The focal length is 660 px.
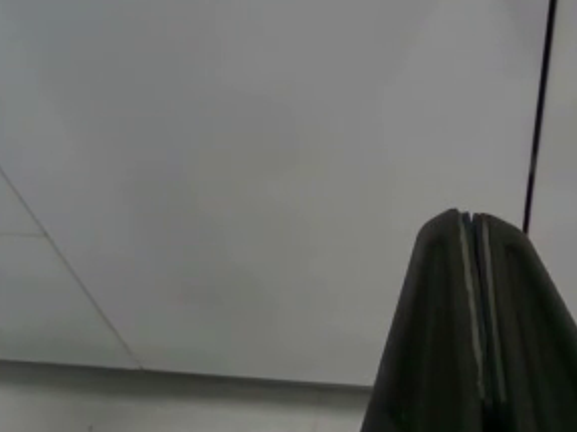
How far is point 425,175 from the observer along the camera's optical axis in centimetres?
47.2

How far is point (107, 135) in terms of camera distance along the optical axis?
1.655 ft

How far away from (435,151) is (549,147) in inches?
3.12

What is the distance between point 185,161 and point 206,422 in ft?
1.418

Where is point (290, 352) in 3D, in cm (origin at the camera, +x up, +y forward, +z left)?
(-14.4, 70.3, -0.4)

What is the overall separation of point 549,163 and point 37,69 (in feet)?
1.137

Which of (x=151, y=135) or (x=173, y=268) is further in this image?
(x=173, y=268)

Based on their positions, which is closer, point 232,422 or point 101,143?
point 101,143

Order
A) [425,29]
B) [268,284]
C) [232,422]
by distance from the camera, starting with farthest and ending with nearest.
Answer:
[232,422]
[268,284]
[425,29]

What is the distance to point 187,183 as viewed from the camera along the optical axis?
52.8cm

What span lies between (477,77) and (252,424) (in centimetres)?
56.0

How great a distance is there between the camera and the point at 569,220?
1.556 ft

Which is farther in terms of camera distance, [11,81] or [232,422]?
[232,422]

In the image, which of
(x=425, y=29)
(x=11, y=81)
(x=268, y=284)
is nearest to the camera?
(x=425, y=29)

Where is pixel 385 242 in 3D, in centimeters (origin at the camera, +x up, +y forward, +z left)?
(-2.1, 53.7, -8.0)

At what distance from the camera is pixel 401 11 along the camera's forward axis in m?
0.378

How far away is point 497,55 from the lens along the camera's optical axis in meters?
0.385

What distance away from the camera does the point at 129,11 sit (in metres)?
0.418

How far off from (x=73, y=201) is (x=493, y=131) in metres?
0.339

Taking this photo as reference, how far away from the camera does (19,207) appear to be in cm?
59.1

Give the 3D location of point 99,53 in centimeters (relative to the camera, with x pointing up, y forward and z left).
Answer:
(10.1, 44.8, 11.4)

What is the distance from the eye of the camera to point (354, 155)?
47.3 cm

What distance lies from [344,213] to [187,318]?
0.236 meters
